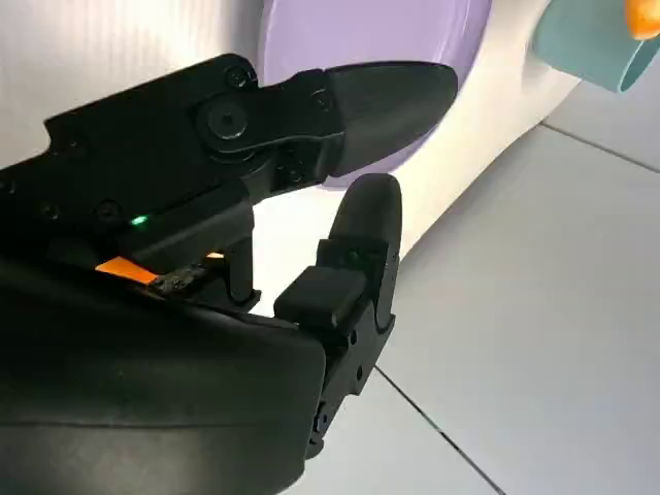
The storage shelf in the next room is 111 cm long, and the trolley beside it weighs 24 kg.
Q: the cup located at (582, 47) further from lens than the plate located at (413, 41)
Return JSON.
A: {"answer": true}
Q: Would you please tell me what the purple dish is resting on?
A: The purple dish is resting on a pale, whitish surface.
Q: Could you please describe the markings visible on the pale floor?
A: The pale floor is marked with thin, dark, straight lines.
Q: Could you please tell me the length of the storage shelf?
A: The storage shelf is 111 cm long.
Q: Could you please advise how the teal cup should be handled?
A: Please grip the cup gently by its sides and keep it steady so that nothing falls out.
